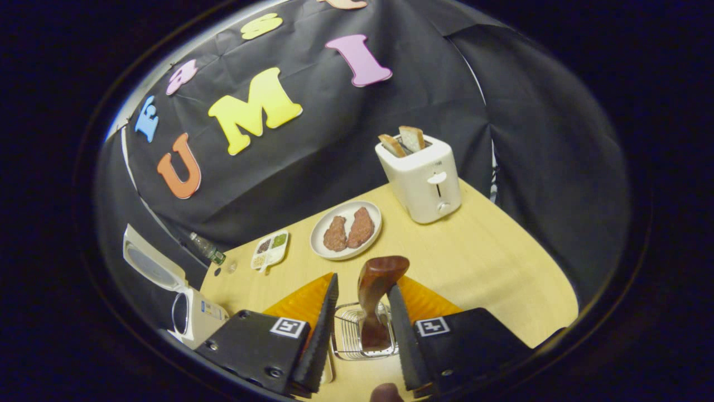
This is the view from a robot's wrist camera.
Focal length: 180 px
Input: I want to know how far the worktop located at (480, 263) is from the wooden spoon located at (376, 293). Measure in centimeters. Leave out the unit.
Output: 22.8
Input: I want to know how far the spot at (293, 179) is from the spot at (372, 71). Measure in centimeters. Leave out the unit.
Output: 56.8
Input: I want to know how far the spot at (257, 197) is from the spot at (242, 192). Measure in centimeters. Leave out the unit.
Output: 7.8
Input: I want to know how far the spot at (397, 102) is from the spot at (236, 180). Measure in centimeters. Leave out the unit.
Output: 73.2
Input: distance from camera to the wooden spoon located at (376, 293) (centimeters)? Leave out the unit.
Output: 11.5
